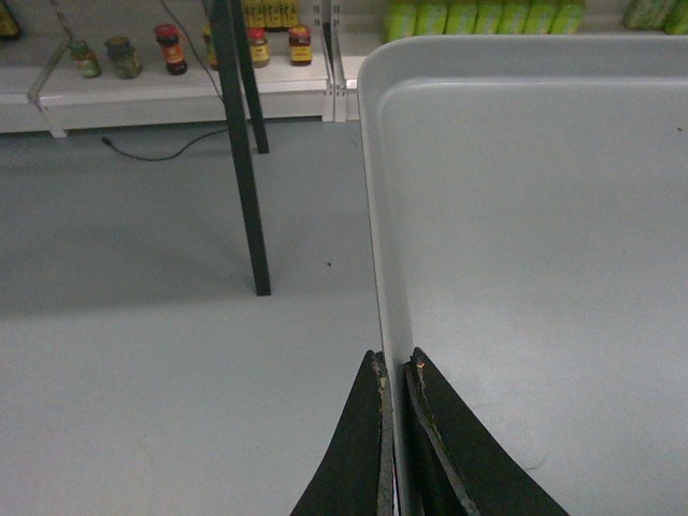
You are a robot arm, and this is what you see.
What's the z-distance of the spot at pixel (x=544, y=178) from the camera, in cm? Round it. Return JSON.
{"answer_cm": 15}
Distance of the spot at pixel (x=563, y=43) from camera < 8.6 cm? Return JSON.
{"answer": false}
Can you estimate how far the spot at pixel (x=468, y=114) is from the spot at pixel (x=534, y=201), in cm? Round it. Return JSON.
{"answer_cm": 5}
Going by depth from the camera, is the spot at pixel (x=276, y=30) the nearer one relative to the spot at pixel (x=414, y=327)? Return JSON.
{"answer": false}
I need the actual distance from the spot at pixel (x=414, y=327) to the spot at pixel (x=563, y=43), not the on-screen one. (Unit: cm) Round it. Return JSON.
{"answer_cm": 15}
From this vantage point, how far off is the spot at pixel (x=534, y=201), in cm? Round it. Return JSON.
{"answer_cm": 14}
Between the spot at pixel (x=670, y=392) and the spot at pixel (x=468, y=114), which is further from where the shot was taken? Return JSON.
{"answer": "spot at pixel (x=468, y=114)"}
